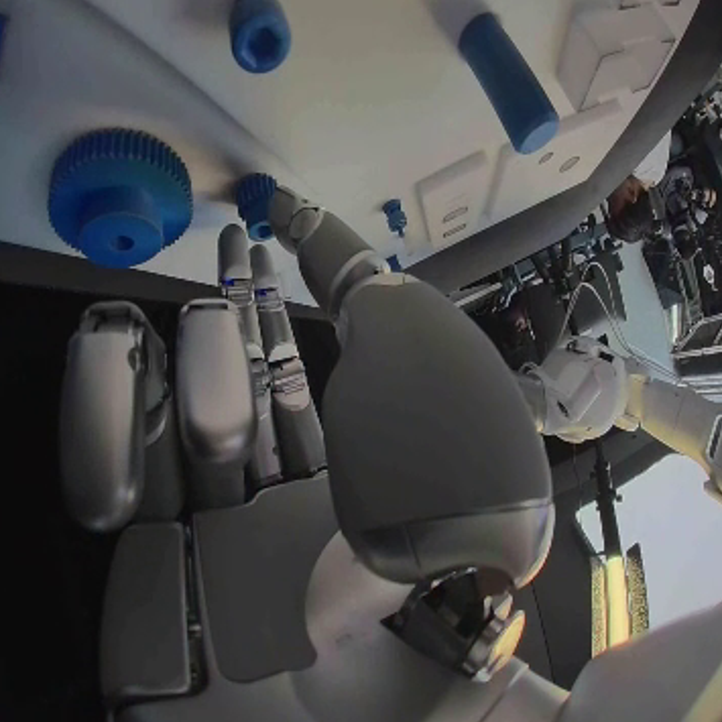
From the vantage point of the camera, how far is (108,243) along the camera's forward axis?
7.1cm

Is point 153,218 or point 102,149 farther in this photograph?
point 153,218

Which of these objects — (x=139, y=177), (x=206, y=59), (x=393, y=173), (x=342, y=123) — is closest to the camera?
(x=206, y=59)

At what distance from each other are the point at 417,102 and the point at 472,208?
0.489 feet

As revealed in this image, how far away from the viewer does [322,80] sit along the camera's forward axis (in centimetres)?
6.9

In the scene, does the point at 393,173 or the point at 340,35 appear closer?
the point at 340,35

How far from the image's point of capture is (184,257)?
0.141 meters

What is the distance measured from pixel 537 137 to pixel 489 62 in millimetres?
24

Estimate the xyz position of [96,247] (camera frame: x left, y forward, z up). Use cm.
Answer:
(10.0, 6.9, 3.2)

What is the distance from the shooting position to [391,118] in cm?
9.8

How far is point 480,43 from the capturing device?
5.9cm

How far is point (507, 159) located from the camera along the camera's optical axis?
15.6cm

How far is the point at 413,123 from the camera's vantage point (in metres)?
0.105

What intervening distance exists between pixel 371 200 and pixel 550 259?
0.858 m

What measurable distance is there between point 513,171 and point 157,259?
0.832ft

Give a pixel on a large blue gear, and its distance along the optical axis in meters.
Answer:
(121, 194), 0.063 meters

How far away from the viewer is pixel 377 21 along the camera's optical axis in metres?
0.053

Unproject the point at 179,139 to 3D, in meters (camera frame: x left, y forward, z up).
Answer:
(0.067, 0.073, 0.065)
